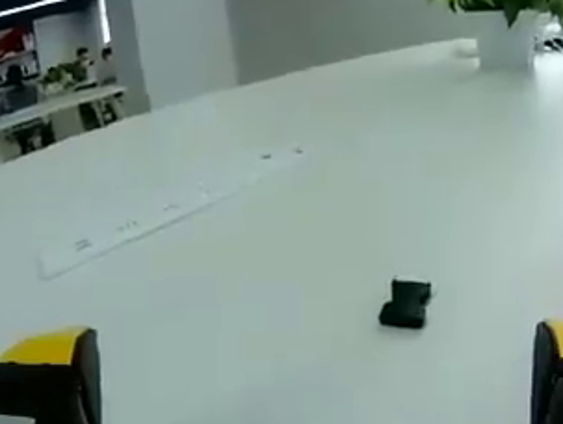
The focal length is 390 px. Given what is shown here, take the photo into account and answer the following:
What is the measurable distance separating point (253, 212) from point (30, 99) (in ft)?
13.840

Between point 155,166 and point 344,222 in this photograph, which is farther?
point 155,166

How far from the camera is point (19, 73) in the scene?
11.533 ft

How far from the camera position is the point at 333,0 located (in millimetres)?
2599

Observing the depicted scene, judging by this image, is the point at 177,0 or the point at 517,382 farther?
the point at 177,0

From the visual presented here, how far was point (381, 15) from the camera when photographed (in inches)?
92.54

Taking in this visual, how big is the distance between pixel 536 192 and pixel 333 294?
17.1 centimetres

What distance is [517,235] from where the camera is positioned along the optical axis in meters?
0.208

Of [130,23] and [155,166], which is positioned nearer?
[155,166]

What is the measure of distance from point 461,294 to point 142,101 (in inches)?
106.89

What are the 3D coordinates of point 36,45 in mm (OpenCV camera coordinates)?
(-3274, -2019, 4090)

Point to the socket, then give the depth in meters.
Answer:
(404, 304), 0.175 meters

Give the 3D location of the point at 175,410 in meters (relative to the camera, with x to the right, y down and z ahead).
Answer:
(-0.045, 0.085, 0.148)

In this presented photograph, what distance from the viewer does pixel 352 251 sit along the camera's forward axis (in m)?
0.234

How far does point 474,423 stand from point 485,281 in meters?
0.086

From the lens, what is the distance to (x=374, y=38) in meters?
2.487

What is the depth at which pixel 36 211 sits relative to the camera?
38.3 cm

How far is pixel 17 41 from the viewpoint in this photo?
3892mm
